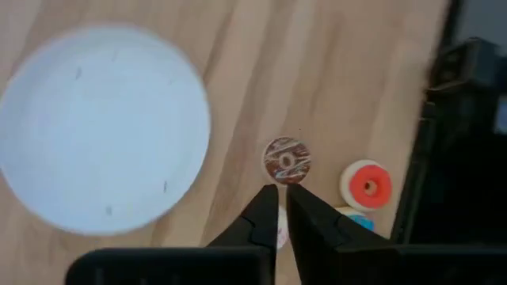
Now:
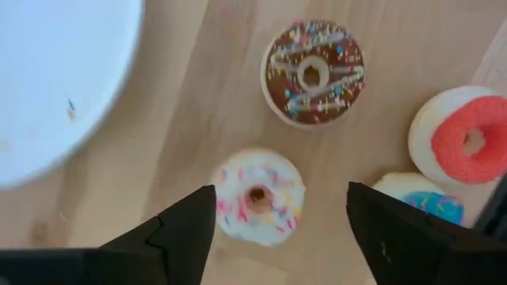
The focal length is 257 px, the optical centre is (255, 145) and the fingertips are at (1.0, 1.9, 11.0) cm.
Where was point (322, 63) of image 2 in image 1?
[290, 155]
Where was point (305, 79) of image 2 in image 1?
[283, 163]
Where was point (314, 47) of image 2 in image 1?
[285, 149]
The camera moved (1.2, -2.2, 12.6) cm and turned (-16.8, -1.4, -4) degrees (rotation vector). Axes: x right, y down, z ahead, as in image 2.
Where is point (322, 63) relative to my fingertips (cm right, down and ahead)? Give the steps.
Same point in image 1: (290, 155)
Lens distortion: small
Without the rotation = (290, 155) rotated by (16.8, 1.4, 4) degrees = (300, 81)
Parallax in x = 300 - 322 = -22 px
Pixels from centre = 300 - 255 = 45 px
Depth = (focal length * move right - pixels from centre * move ahead) / parallax = (257 * 1.2 - 45 * 12.6) / (-22) = (308.4 - 567) / (-22) = -258.6 / (-22) = 11.8 cm
Right of the camera = (x - centre x) * depth / focal length = (322 - 255) * 11.8 / 257 = 3.1 cm
Down from the camera = (y - centre y) * depth / focal length = (63 - 145) * 11.8 / 257 = -3.8 cm
From the fingertips = (right, down, depth) - fingertips = (3.1, -3.8, 11.8) - (1.0, 1.9, 11.0) = (2.1, -5.7, 0.8) cm
Between the fingers? no
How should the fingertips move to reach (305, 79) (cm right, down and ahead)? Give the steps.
Same point in image 1: (283, 163)
Lens distortion: small, but there's too little parallax to triangulate reliably
Depth by eye: about 11.8 cm
Right of the camera = (x - centre x) * depth / focal length = (305 - 255) * 11.8 / 257 = 2.3 cm
Down from the camera = (y - centre y) * depth / focal length = (79 - 145) * 11.8 / 257 = -3.0 cm
From the fingertips = (right, down, depth) - fingertips = (2.3, -3.0, 11.8) - (1.0, 1.9, 11.0) = (1.3, -4.9, 0.8) cm
Between the fingers? no
